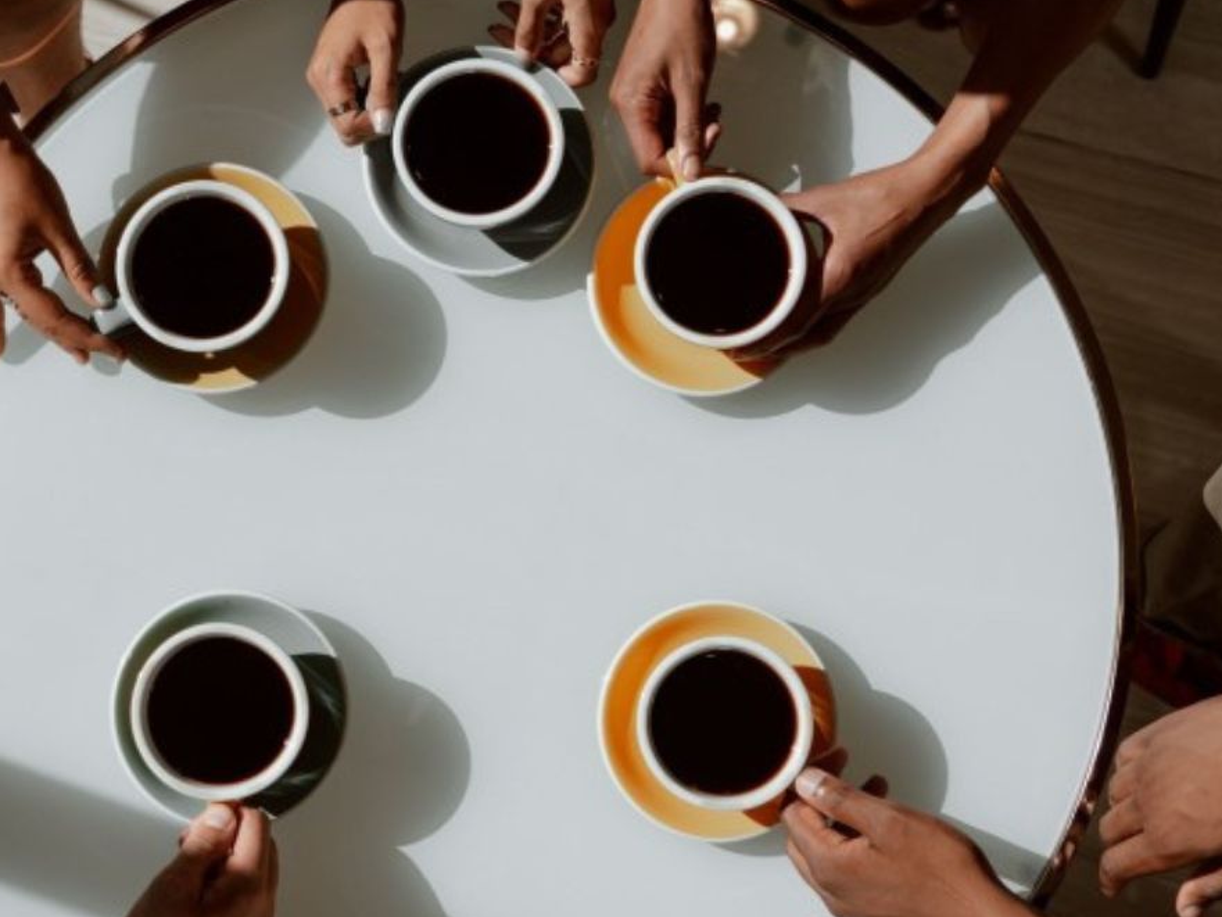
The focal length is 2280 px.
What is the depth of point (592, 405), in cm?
136.0
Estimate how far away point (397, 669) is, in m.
1.332
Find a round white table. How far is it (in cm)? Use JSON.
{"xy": [494, 629], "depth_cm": 133.9}
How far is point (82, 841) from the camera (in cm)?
133.9
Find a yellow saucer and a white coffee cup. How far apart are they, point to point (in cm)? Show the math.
Yellow saucer: pixel (641, 672), depth ≈ 129.7 cm
White coffee cup: pixel (255, 777), depth ≈ 126.0 cm
Offset across the image ≈ 22.2 cm
Depth offset = 129.7 − 126.0 = 3.7 cm
Distance = √(offset across the image² + depth offset²) = √(22.2² + 3.7²) = 22.5 cm
